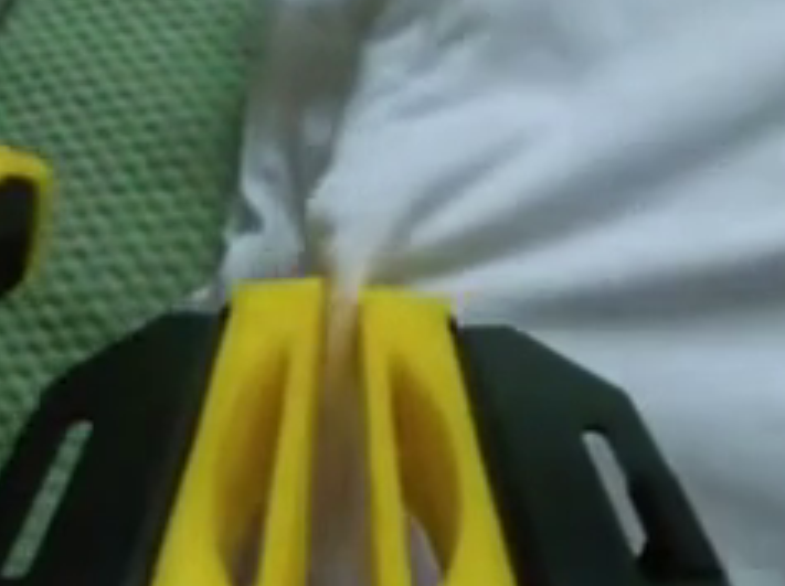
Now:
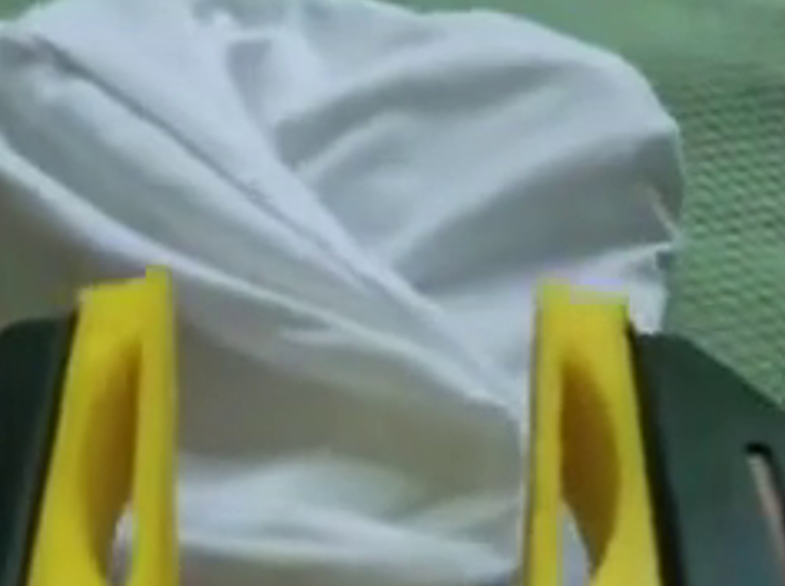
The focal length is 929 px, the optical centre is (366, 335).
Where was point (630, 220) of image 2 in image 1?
out of view
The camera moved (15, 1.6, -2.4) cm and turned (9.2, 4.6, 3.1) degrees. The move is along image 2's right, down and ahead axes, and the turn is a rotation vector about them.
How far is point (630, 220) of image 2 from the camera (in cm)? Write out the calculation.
In image 1: out of view, so can't triangulate
Depth ≈ 28.7 cm
